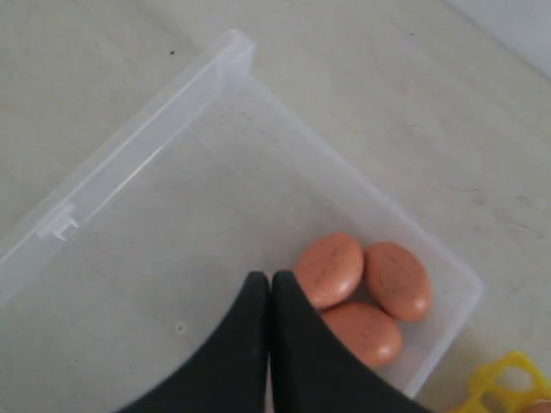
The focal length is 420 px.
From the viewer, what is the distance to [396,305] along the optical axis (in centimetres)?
28.7

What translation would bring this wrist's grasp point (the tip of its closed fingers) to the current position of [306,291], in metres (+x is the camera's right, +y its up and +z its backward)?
(0.022, -0.038, -0.169)

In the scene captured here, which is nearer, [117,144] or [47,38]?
[117,144]

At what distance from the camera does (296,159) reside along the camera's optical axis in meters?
0.338

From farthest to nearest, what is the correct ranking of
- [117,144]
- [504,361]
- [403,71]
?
[403,71] > [504,361] > [117,144]

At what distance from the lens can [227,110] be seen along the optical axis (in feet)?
1.122

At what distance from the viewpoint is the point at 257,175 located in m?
0.338

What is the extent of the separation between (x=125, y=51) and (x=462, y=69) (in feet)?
0.971

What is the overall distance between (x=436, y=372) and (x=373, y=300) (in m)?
0.074

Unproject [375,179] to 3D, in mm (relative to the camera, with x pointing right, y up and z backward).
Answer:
(84, 8, -353)

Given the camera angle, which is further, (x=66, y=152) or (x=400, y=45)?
(x=400, y=45)

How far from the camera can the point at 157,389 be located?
0.066 m

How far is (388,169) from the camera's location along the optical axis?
357 mm

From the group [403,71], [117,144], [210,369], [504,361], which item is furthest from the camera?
[403,71]

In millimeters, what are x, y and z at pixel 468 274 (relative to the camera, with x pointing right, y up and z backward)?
(126, -56, -278)

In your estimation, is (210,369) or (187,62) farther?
(187,62)

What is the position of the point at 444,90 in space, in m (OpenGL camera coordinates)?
(0.152, 0.088, -0.382)

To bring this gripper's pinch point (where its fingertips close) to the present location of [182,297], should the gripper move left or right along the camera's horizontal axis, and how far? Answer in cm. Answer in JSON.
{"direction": "left", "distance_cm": 6.6}

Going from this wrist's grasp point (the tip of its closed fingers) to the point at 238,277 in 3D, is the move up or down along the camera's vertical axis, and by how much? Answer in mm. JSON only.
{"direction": "down", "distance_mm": 35}

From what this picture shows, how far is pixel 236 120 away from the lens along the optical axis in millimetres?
343

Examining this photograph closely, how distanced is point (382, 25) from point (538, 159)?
18.2 centimetres

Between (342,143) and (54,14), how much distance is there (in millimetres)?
258

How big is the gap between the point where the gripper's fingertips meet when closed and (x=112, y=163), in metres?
0.196

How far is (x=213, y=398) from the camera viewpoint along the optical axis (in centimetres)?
6.3

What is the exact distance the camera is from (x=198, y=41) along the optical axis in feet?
1.180

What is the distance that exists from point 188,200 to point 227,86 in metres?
0.091
